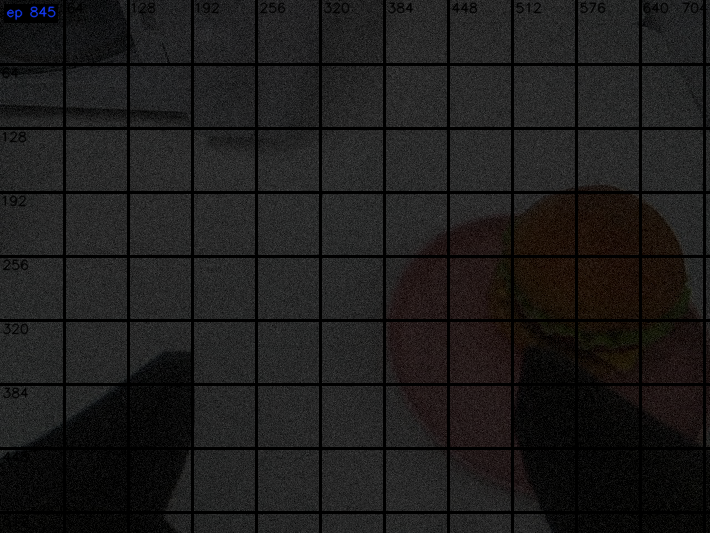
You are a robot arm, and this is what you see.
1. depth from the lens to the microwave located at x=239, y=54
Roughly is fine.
45 cm.
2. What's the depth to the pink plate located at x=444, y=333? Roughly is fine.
40 cm.
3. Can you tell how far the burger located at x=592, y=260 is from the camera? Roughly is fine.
32 cm.
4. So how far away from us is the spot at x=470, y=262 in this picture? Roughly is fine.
44 cm.
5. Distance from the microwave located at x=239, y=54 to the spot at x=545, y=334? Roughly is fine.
31 cm.
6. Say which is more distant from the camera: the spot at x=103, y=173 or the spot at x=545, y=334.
The spot at x=103, y=173.
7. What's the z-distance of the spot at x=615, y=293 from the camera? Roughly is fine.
31 cm.
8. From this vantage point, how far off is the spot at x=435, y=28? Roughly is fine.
66 cm.
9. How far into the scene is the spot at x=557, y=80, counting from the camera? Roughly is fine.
59 cm.
